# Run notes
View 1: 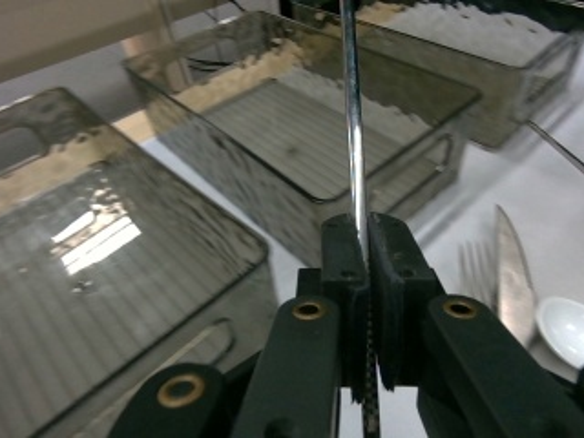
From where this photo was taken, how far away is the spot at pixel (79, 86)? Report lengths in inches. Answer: Approximately 60.9 inches.
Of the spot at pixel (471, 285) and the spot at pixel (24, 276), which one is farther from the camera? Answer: The spot at pixel (24, 276).
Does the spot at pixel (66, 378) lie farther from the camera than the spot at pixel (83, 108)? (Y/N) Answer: N.
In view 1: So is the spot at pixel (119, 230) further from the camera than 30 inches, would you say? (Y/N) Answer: N.
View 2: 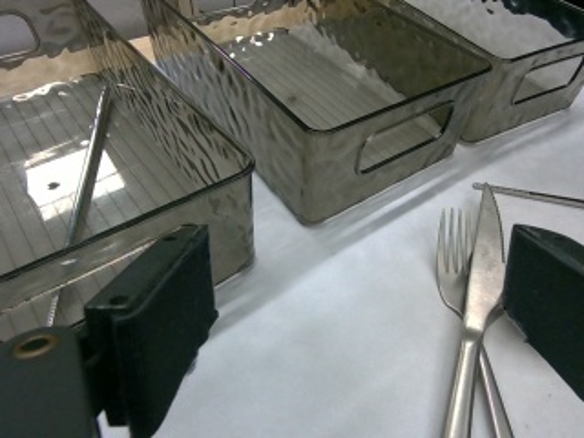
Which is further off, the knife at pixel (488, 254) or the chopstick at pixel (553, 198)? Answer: The chopstick.
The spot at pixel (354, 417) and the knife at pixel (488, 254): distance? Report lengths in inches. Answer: Approximately 4.9 inches.
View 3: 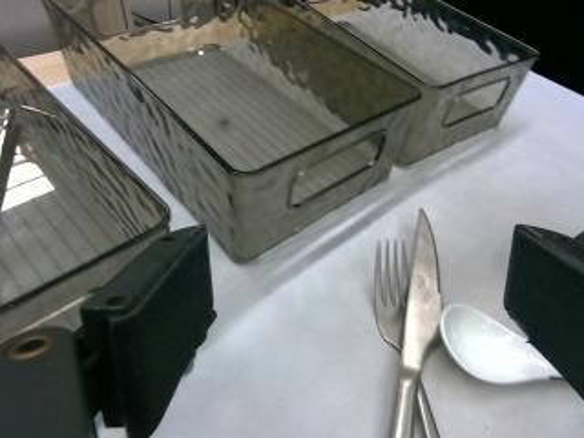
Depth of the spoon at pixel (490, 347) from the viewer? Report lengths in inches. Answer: Approximately 8.6 inches.
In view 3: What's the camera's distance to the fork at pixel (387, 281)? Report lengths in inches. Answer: Approximately 9.8 inches.
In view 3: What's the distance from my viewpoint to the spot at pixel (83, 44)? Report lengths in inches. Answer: Approximately 11.4 inches.
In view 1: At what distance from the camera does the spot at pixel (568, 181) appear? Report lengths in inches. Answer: Approximately 11.6 inches.
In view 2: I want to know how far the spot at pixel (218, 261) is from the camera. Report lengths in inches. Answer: Approximately 8.4 inches.
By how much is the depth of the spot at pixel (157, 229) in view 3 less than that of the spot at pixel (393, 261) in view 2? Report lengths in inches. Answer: 2.9 inches.
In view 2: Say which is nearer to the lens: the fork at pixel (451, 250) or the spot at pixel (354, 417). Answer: The spot at pixel (354, 417).
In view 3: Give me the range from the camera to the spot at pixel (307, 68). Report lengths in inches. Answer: Approximately 13.5 inches.
